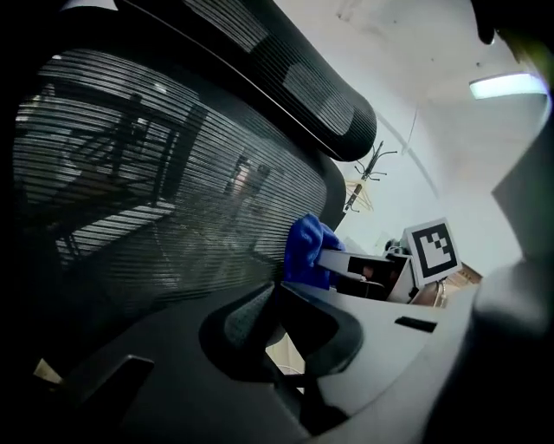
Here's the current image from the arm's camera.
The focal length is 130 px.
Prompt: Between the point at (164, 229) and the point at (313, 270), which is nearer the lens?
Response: The point at (164, 229)

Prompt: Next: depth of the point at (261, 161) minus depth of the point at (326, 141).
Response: -2.4 cm

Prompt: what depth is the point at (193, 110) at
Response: 7.7 cm

